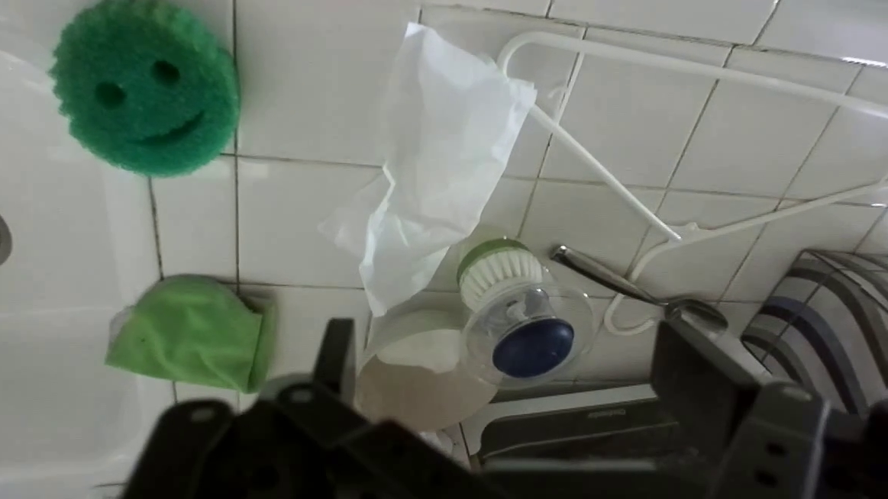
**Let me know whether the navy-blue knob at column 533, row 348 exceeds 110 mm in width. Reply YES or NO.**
NO

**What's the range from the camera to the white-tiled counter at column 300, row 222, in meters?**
It's roughly 0.425 m from the lens.

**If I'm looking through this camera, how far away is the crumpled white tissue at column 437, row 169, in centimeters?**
I'd say 39.1 cm.

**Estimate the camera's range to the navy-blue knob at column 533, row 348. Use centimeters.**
Its depth is about 37.3 cm.

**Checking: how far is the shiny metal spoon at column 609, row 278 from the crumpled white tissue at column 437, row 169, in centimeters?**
It comes to 20.1 cm.

